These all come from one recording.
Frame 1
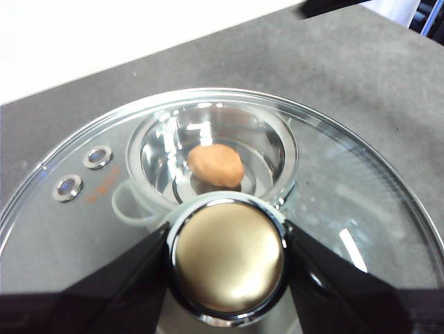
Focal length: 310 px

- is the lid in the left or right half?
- right
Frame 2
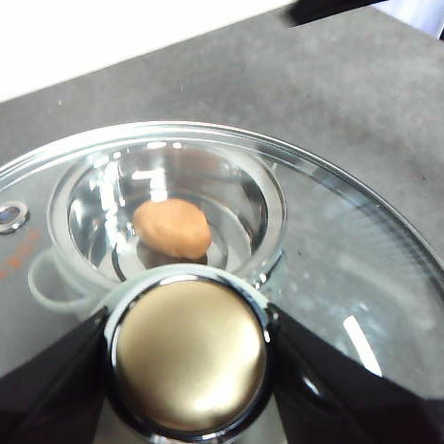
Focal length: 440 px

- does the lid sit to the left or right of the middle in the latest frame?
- right
